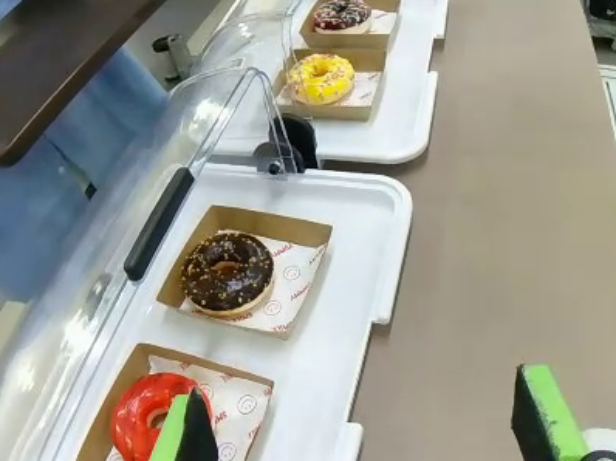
Depth check: which is nearer the camera, the spot at pixel (400, 450) or the spot at pixel (595, 186)?
The spot at pixel (400, 450)
Find the depth of the spot at pixel (240, 23). A rough figure will do. Write numbers in words.
Fifty-six centimetres
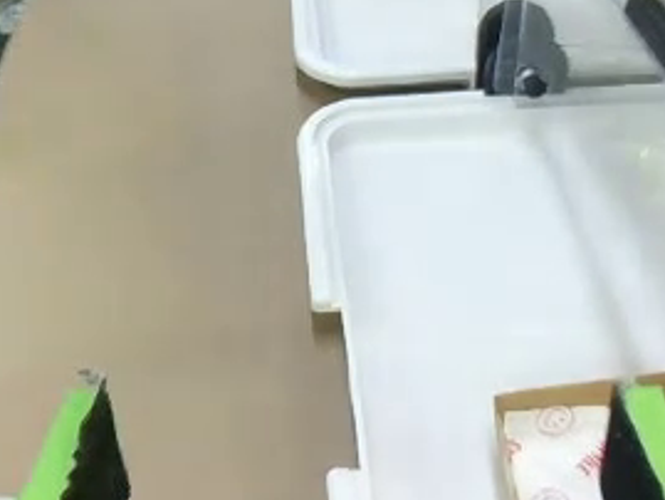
Depth check: which is nearer the camera, the spot at pixel (394, 417) or the spot at pixel (567, 23)?
The spot at pixel (394, 417)
Find the depth of the spot at pixel (421, 154). A rough figure will do. Write numbers in words.
Fifty-seven centimetres
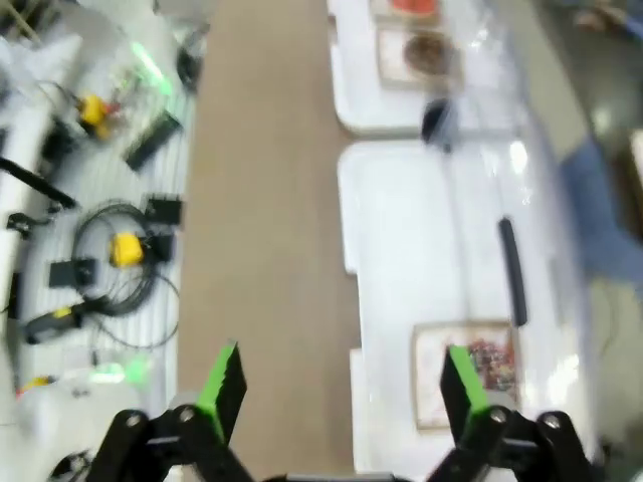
Depth check: which is nearer the camera, the spot at pixel (401, 81) or the spot at pixel (608, 370)?
The spot at pixel (608, 370)
Find the depth of the spot at pixel (486, 237). A rough figure will do. Write numbers in words.
Forty-eight centimetres
